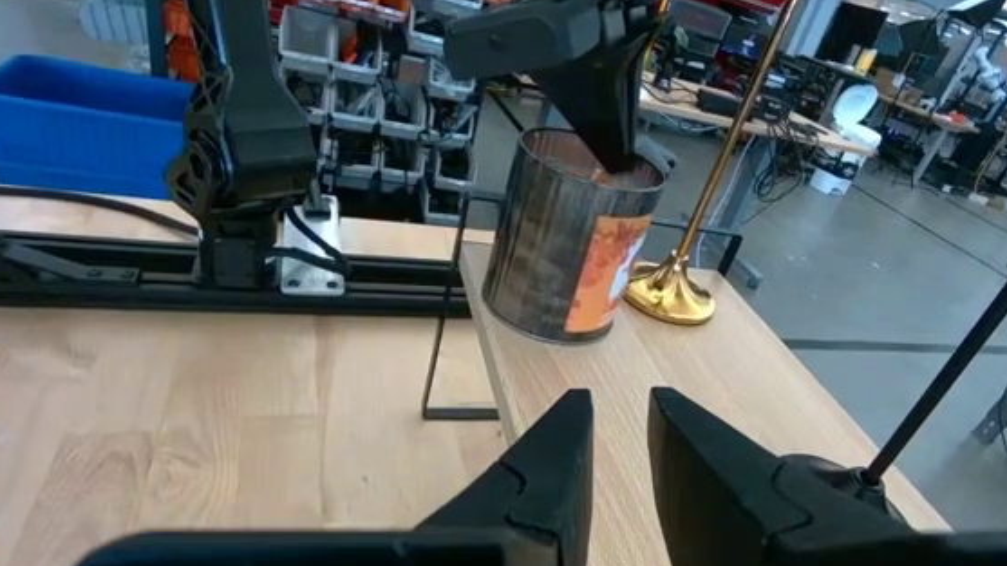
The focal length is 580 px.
Q1. how long the tin can in real life
A: 6.1 cm
B: 9.8 cm
A1. B

Q2. Can you estimate how wide the tin can actually is?
A: 6.8 cm
B: 1.8 cm
C: 13.2 cm
D: 3.5 cm
A2. A

Q3. Which is closer: the tin can, the gold holder near (660,292)?
A: the tin can
B: the gold holder
A3. A

